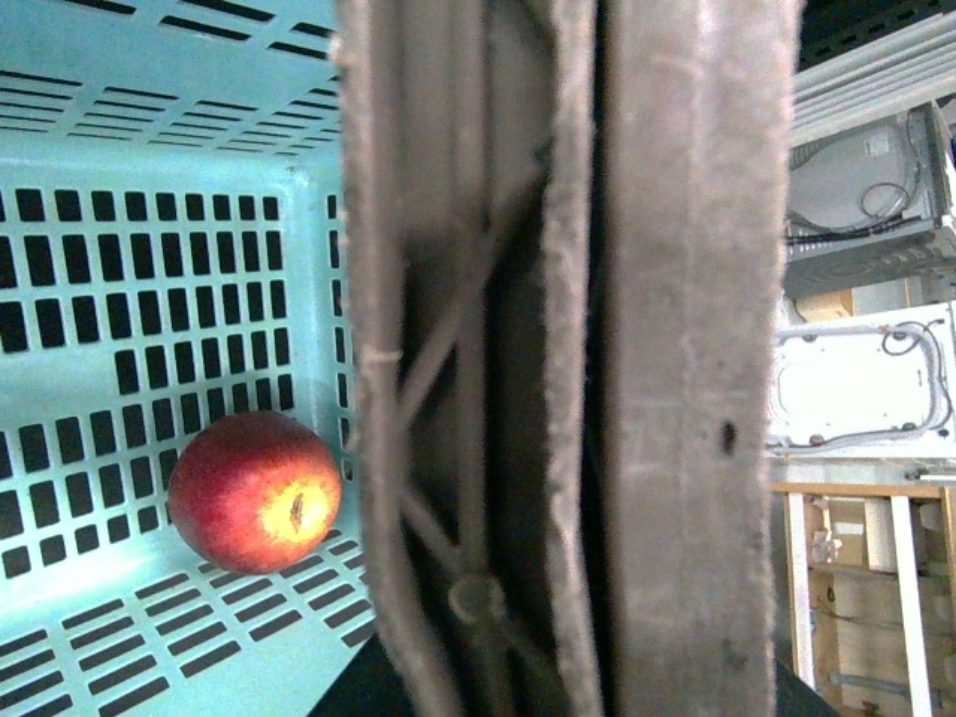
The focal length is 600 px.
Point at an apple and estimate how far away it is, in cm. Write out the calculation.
Position in the image: (257, 484)
Endpoints: (198, 436), (311, 549)
Size in pixels = sqrt((311 - 198)**2 + (549 - 436)**2) = 160 px
Real size ~ 7.3 cm
Distance from the camera = focal length * real size / size in pixels = 600 * 7.3 / 160 = 27.4 cm
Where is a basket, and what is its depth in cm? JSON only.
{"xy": [174, 290], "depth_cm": 28.5}
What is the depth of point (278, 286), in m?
0.321
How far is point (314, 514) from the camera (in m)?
0.276
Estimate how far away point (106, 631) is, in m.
0.267
